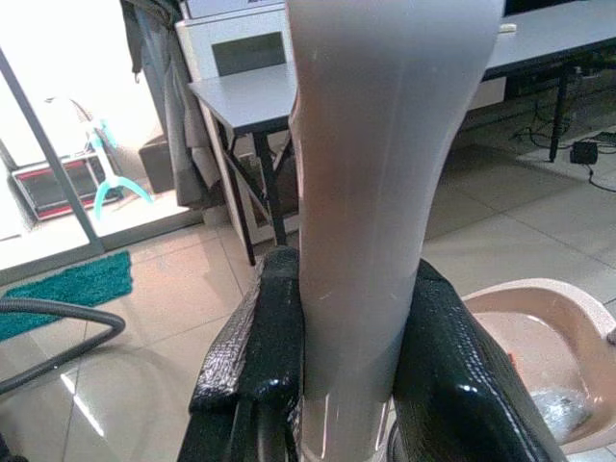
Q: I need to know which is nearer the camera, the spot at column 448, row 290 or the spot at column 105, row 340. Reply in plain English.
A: The spot at column 448, row 290 is closest.
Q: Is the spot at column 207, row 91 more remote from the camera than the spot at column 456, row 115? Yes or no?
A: yes
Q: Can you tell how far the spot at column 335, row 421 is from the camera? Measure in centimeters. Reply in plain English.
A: Roughly 8.3 cm.
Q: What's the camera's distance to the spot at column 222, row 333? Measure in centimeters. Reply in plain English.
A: Estimated at 6.5 cm.
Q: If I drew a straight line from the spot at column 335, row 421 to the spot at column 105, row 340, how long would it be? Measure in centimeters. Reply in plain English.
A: About 116.0 cm apart.
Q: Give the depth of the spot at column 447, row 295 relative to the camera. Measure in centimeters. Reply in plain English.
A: The camera is 7.4 cm from the spot at column 447, row 295.
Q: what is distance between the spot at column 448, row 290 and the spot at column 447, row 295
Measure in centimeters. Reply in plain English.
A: Somewhere around 0.3 cm.
